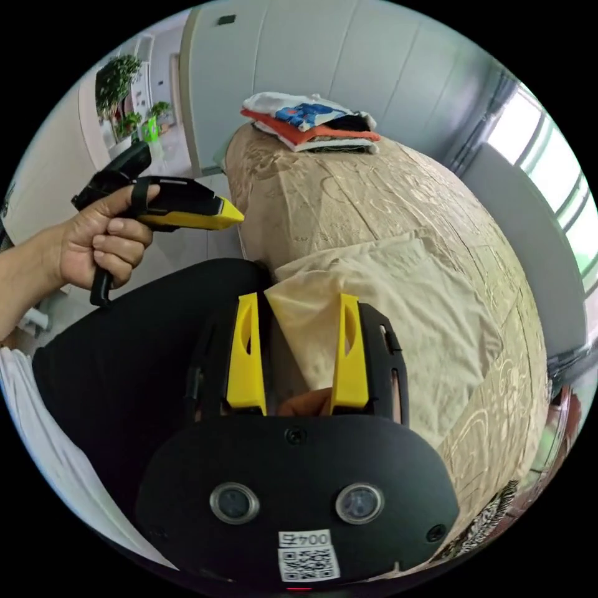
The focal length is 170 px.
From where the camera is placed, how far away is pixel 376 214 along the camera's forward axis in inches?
13.58

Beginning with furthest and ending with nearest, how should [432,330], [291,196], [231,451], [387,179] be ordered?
[387,179], [291,196], [432,330], [231,451]

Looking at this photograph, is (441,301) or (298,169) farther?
(298,169)

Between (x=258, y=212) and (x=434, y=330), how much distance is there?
1.408 feet

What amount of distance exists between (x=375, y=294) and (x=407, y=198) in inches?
17.17

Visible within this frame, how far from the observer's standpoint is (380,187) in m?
0.415

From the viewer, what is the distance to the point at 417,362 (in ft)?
0.709

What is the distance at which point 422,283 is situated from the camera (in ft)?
0.903

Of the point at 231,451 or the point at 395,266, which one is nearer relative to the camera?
the point at 231,451

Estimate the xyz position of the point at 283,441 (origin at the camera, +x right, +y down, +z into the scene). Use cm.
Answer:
(-0.5, 4.2, 4.3)

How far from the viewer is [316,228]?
28.6cm

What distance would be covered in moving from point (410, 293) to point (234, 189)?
60.4 cm

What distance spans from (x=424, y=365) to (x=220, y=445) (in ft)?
0.931

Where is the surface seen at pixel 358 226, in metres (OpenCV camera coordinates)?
(0.112, -0.149, 0.308)

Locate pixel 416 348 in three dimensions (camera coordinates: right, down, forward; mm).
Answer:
(177, 68, 225)

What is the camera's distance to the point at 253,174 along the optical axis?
1.276 ft

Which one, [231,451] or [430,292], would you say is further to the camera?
[430,292]

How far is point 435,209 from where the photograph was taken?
0.452 m

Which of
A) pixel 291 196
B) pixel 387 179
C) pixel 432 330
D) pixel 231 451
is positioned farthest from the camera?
pixel 387 179

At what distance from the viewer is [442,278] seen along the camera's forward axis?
29.8 centimetres

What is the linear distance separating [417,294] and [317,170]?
386 millimetres

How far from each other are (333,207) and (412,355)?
304mm

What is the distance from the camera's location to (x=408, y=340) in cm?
22.7
